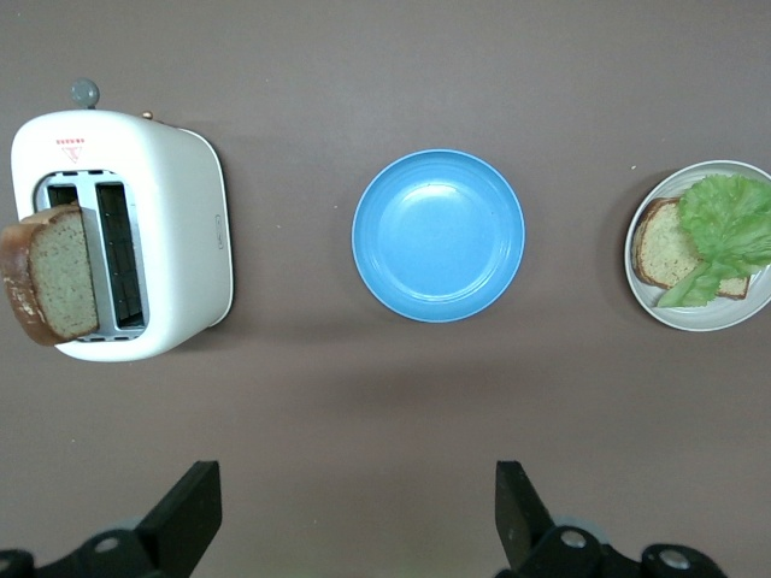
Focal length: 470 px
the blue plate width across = 19.8 cm
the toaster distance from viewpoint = 39.7 cm
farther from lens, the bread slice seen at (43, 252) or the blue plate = the blue plate
